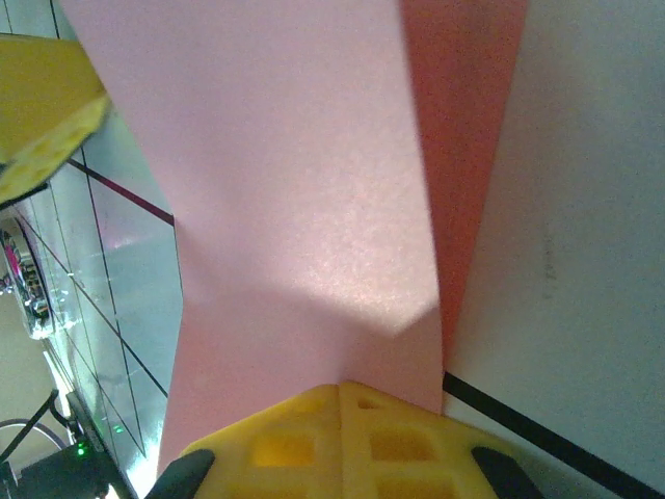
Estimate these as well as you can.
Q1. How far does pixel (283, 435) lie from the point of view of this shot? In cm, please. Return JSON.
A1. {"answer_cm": 7.0}

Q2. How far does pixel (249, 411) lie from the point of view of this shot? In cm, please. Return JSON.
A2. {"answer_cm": 12.6}

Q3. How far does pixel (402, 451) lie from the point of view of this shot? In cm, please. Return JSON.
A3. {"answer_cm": 7.1}

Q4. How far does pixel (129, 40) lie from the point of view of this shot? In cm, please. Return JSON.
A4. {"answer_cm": 11.4}

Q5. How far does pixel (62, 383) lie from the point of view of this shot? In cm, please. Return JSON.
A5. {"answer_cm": 53.5}

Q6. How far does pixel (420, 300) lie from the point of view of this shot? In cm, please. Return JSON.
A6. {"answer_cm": 6.7}

